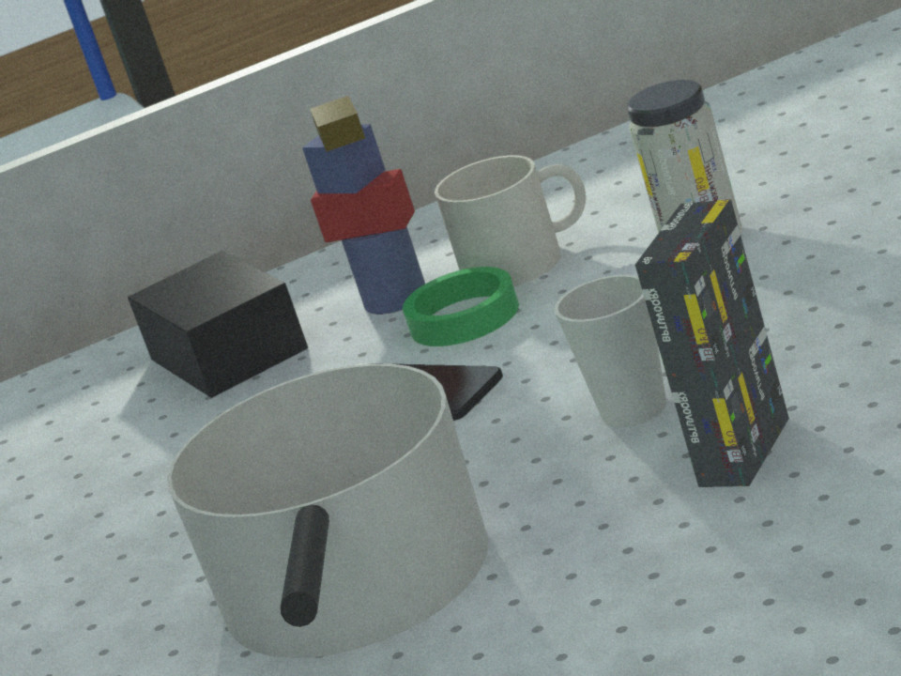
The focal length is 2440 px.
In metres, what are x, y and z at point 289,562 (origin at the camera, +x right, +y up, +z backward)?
(-0.098, -0.136, -1.480)

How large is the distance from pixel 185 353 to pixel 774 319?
0.509 metres

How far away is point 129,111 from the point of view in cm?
390.5

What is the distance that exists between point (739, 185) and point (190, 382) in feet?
1.669

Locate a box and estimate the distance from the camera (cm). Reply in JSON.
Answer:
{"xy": [713, 343], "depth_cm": 162.6}

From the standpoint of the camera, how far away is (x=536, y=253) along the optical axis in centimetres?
208.0

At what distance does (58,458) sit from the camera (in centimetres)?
204.0

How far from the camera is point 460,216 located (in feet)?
6.775

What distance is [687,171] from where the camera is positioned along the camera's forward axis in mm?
1985

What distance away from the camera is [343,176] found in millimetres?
2061

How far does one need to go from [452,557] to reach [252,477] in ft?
0.637

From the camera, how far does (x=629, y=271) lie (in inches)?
78.35

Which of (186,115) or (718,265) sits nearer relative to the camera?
(718,265)

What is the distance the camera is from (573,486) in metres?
1.739

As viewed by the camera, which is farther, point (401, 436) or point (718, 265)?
point (401, 436)

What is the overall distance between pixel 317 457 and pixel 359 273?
1.153 feet

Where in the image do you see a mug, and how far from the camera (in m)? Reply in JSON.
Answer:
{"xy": [505, 215], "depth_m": 2.058}

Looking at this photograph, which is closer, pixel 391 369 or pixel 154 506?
pixel 391 369

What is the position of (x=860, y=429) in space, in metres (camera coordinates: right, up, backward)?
(0.285, -0.064, -1.693)
